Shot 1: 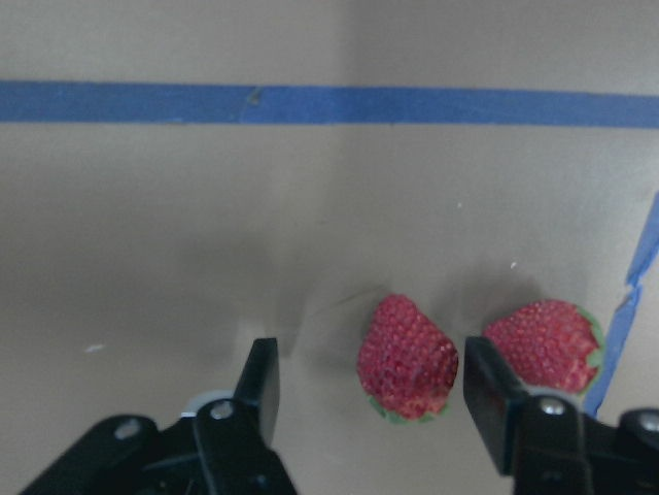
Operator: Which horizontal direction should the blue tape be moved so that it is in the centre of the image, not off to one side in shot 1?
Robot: Right.
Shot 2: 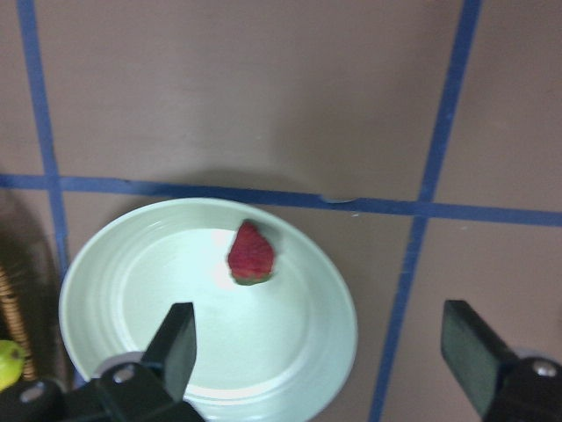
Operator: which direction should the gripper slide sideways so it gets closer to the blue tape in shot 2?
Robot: Left.
